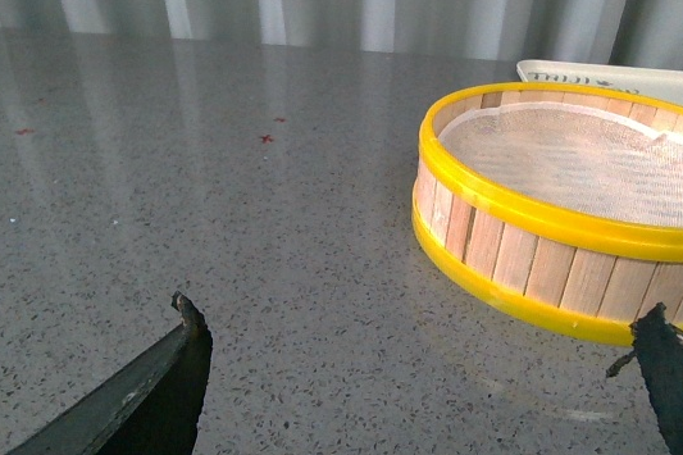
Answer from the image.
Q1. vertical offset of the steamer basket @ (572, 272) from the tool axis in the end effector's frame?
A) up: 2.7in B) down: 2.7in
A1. B) down: 2.7in

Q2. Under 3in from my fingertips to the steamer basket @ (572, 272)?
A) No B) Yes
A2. A) No

